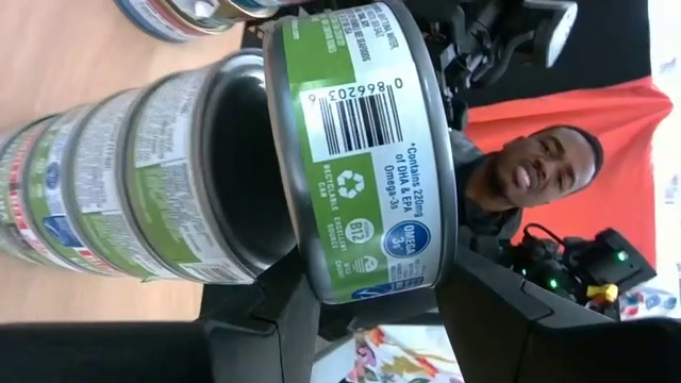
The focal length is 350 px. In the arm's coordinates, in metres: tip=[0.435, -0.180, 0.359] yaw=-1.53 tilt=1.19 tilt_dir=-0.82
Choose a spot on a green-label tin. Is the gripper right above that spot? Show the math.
Green-label tin: pixel (356, 160)
Going straight down, the gripper lands at: (61, 275)
Gap right in the image ≈ -0.040 m (as if seen from straight overhead; perspective puts the point's pixel right of the landing spot)
Gap up in the image ≈ 0.015 m
Image right, in the arm's axes = (cos(yaw), sin(yaw)) = (cos(-1.53), sin(-1.53)) = (0.041, -0.999)
Image up, in the arm's axes = (-sin(yaw), cos(yaw)) = (0.999, 0.041)
Move = gap right × image right + gap up × image up = -0.040 × (0.041, -0.999) + 0.015 × (0.999, 0.041) = (0.013, 0.041) m
Target = tip + move = (0.435, -0.180) + (0.013, 0.041) = (0.448, -0.139) m
Length of the move = √(0.013² + 0.041²) = 0.043 m
Lined up (within 0.02 m)? 0.043 ≥ 0.02, so no
